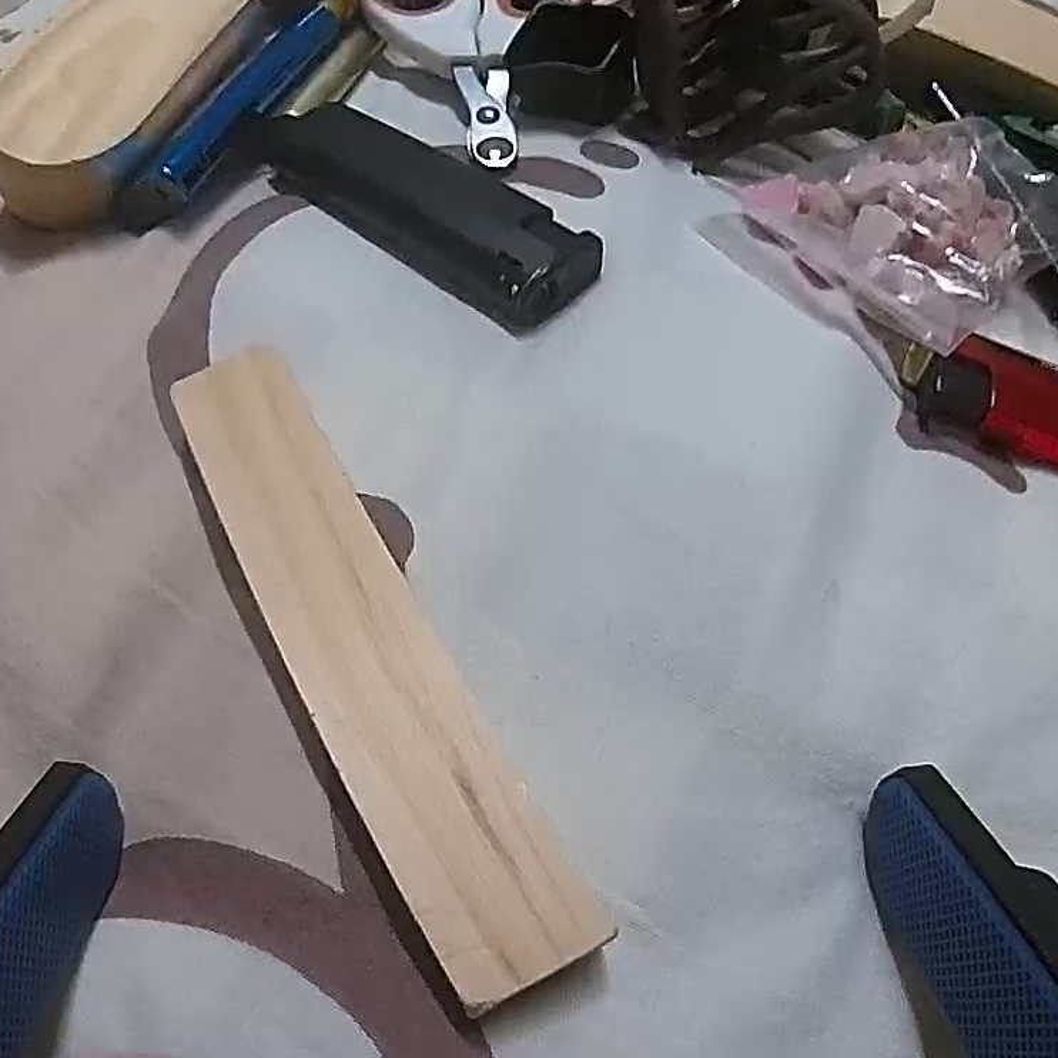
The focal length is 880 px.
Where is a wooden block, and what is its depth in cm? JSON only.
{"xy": [502, 908], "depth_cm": 8.4}
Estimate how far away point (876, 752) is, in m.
0.104
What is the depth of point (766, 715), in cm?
10.7
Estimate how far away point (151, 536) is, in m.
0.119
